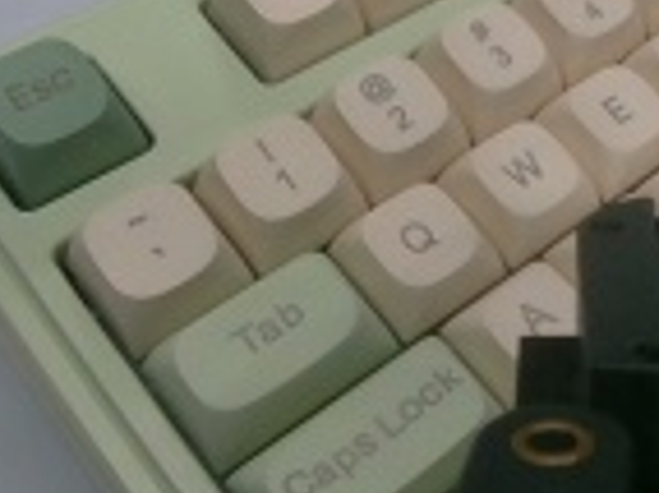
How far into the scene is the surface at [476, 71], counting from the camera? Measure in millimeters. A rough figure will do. 143 millimeters
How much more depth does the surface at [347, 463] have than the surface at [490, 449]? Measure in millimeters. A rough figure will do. 48 millimeters
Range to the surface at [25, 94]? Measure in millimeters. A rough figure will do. 139 millimeters
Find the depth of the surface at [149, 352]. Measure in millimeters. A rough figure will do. 130 millimeters
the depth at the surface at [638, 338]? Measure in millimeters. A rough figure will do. 77 millimeters
